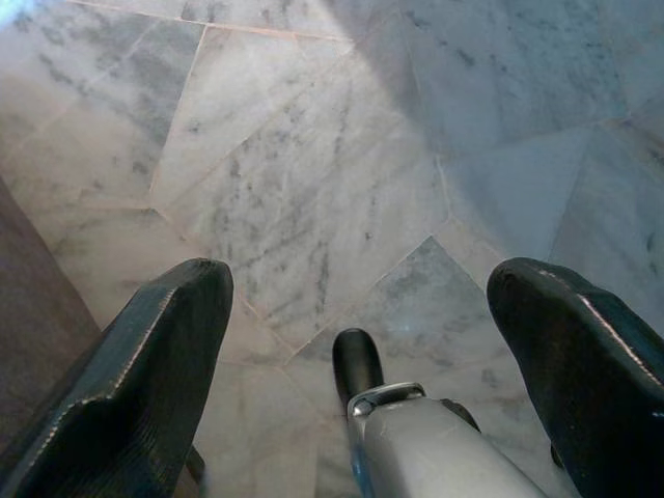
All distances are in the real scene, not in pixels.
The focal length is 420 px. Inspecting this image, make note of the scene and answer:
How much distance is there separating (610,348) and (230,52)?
2.466ft

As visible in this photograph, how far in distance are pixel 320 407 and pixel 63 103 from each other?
65.4cm

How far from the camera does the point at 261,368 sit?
66.1cm

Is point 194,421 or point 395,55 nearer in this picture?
point 194,421

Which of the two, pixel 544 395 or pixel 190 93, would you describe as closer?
pixel 544 395

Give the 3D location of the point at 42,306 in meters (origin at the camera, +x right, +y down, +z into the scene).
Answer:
(-0.353, 0.067, 0.511)

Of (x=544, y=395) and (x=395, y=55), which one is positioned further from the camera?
(x=395, y=55)

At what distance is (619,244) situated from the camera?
0.660 metres

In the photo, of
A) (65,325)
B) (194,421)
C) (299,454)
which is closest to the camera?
(194,421)

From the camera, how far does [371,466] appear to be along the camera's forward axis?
24.3 centimetres

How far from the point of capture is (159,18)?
707 millimetres

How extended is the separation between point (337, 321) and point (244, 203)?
0.782 feet

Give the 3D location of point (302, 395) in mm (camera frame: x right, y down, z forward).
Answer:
(-49, 224, 656)

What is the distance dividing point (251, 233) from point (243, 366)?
0.209 metres

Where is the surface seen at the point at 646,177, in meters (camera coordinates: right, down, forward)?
(0.495, -0.116, 0.666)

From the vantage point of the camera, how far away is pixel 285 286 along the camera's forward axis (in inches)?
26.34

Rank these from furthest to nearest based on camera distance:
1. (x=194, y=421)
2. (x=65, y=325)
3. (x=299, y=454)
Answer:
1. (x=299, y=454)
2. (x=65, y=325)
3. (x=194, y=421)

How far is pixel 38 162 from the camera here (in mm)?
702

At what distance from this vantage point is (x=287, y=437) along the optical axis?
0.652m

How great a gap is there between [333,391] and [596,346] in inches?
24.55

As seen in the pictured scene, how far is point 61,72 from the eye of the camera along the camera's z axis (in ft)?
2.329

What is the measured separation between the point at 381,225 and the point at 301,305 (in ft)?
0.583

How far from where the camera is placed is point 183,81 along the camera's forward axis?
27.47 inches
